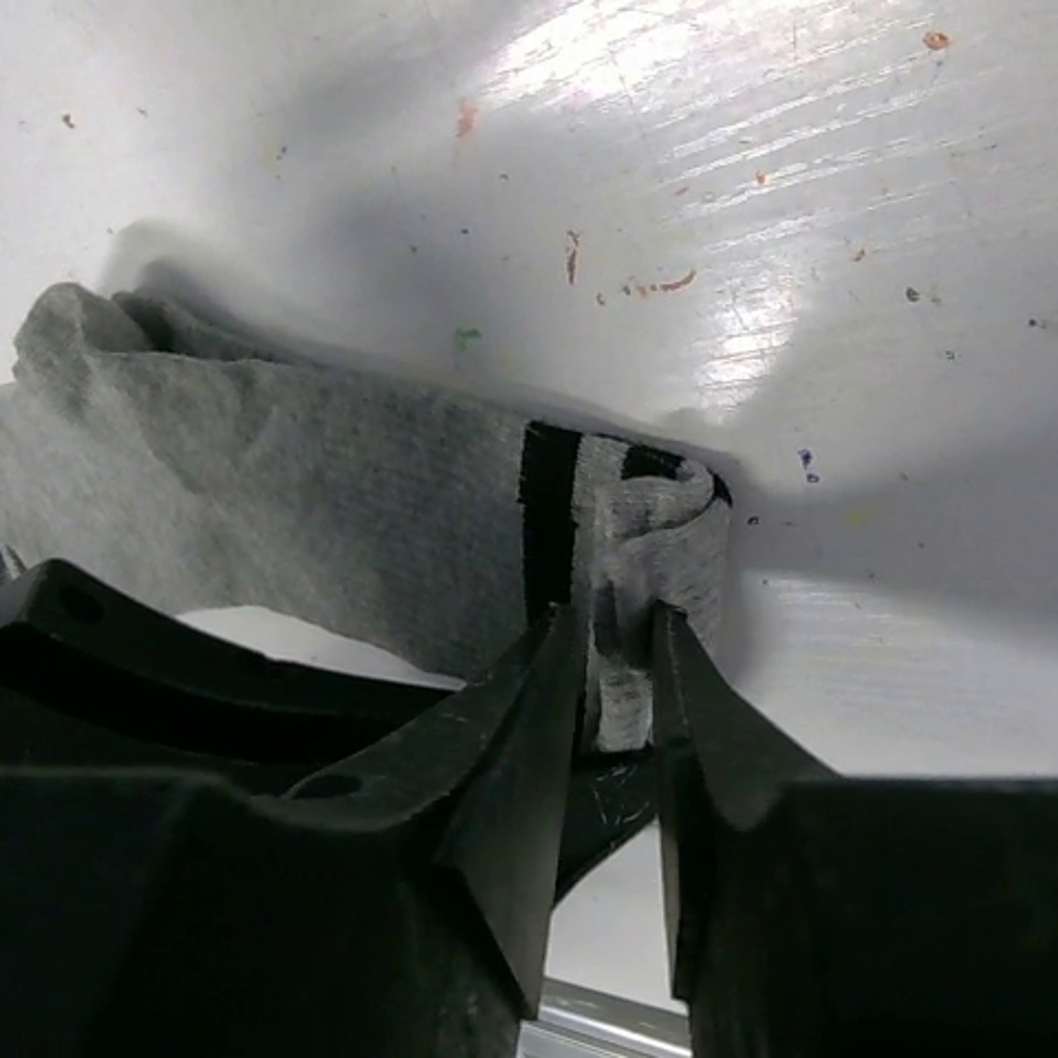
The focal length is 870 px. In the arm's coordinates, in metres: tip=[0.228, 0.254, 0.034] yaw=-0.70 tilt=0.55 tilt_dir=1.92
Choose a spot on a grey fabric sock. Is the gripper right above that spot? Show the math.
Grey fabric sock: at (212, 472)
Spot straight below the gripper: (628, 613)
Offset right in the image ~ -0.111 m
Offset up in the image ~ -0.003 m
Image right, in the arm's axes = (cos(yaw), sin(yaw)) = (cos(-0.70), sin(-0.70)) = (0.765, -0.644)
Image up, in the arm's axes = (-sin(yaw), cos(yaw)) = (0.644, 0.765)
Move = offset right * image right + offset up * image up = -0.111 * (0.765, -0.644) + (-0.003) * (0.644, 0.765) = (-0.087, 0.069) m
Target = tip + move = (0.228, 0.254) + (-0.087, 0.069) = (0.141, 0.323) m
Length of the move = sqrt((-0.087)**2 + 0.069**2) = 0.111 m
Lined up (within 0.02 m)? 0.111 >= 0.02, so no
